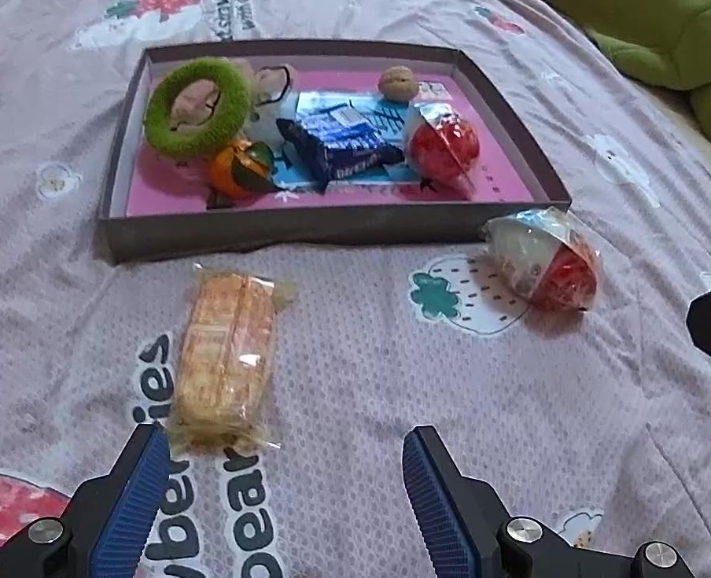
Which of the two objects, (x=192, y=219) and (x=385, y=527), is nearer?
(x=385, y=527)

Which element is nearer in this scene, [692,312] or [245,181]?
[692,312]

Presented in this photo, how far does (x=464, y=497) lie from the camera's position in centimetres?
8.9

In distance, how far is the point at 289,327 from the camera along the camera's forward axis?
0.800 feet

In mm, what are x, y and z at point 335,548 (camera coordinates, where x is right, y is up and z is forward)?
(-5, -102, 173)

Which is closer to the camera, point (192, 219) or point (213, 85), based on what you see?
point (192, 219)

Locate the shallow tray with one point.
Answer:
(519, 116)

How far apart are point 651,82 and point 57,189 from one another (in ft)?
2.46

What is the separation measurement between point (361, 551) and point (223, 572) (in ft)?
0.18

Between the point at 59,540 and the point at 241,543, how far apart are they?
12.3 cm

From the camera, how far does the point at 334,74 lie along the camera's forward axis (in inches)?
16.35

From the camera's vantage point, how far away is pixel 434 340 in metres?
0.25

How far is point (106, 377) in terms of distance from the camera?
0.687ft

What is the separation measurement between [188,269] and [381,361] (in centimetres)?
11.9

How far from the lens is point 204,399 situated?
0.19 metres

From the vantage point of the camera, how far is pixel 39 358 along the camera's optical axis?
20.6 centimetres

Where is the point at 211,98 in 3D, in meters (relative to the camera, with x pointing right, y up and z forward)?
(-0.093, 0.130, 0.300)

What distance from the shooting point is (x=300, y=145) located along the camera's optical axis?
1.059ft
